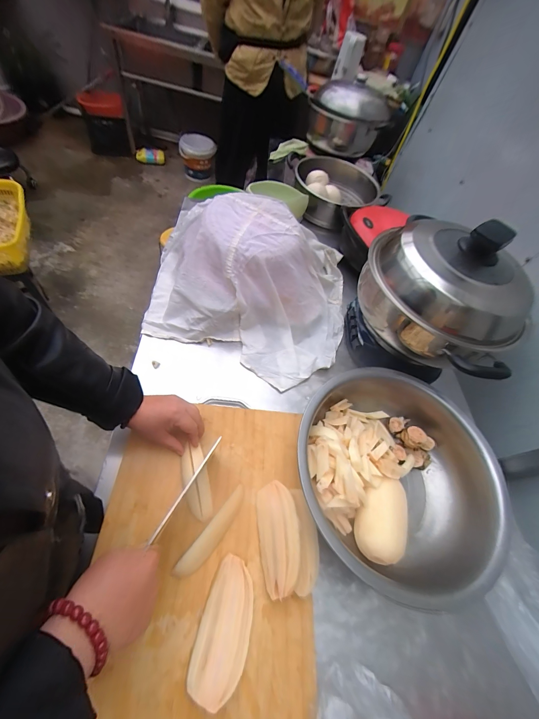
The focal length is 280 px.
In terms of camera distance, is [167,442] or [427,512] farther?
[427,512]

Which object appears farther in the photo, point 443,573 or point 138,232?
point 138,232

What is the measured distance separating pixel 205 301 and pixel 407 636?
2.278 ft

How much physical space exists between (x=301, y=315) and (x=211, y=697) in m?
0.651

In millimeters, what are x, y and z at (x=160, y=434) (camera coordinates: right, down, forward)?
(-179, 122, 458)

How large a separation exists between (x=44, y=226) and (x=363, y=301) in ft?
7.222

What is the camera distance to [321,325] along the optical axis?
0.742 metres

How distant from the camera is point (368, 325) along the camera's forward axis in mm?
674

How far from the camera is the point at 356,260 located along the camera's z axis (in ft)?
3.003

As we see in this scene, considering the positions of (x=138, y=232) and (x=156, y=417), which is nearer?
(x=156, y=417)

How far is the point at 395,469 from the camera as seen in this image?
51.4cm

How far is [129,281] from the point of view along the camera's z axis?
1.697 metres

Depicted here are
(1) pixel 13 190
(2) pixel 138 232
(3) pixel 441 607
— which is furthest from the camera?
(2) pixel 138 232

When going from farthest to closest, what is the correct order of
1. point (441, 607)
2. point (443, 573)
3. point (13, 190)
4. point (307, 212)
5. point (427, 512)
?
point (13, 190) > point (307, 212) > point (427, 512) > point (443, 573) > point (441, 607)

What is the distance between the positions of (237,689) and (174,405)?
1.226 ft

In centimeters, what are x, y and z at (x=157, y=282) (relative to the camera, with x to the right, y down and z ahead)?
(-30.4, -20.9, 76.0)

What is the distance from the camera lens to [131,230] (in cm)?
194.0

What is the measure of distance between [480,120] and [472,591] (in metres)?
1.236

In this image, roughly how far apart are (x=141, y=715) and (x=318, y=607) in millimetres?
252

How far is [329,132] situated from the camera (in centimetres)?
111.4

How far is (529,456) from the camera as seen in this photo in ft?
1.870

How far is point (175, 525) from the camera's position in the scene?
43.3 centimetres

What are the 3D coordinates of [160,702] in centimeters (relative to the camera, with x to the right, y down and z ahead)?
(-13.2, 41.4, 33.9)
